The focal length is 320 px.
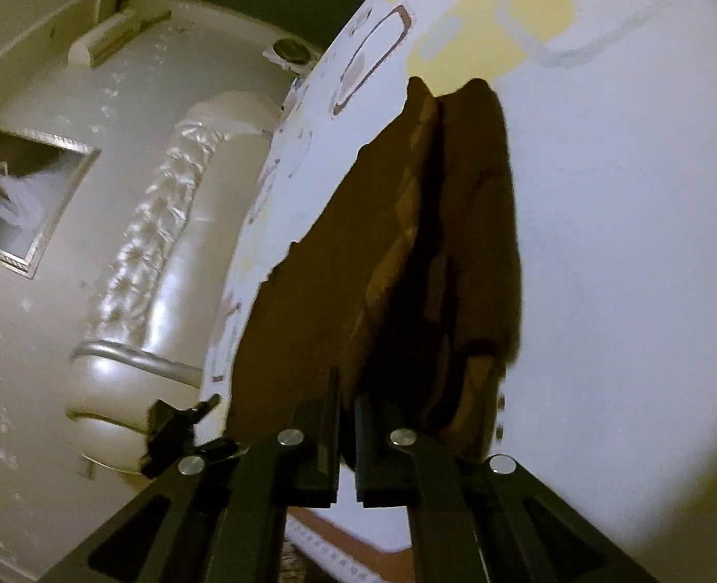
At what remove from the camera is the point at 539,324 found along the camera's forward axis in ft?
0.363

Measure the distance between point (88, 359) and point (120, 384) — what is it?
0.602 ft

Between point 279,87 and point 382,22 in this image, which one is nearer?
point 382,22

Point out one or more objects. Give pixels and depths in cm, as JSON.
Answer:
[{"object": "bed", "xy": [607, 220], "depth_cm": 9.3}, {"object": "padded cream headboard", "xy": [140, 291], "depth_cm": 106.9}]

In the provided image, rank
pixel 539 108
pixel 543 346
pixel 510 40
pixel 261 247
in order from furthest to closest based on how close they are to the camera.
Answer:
pixel 261 247, pixel 510 40, pixel 539 108, pixel 543 346

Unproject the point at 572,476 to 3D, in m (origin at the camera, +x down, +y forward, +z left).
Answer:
(0.062, 0.076, -0.073)

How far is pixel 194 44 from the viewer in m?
1.889

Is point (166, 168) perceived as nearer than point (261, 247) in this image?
No

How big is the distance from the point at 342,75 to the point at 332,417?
2.444 ft

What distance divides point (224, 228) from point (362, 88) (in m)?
1.022

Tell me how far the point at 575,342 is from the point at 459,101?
163mm

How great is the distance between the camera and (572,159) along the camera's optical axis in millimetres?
111

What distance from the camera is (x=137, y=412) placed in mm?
893

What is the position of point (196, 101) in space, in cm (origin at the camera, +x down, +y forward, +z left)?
(-134.1, 174.0, 113.0)

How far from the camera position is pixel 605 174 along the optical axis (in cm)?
9.5

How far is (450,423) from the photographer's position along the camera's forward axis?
12.2cm

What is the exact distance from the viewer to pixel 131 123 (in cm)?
146.1

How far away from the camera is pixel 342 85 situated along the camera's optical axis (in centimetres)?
57.1
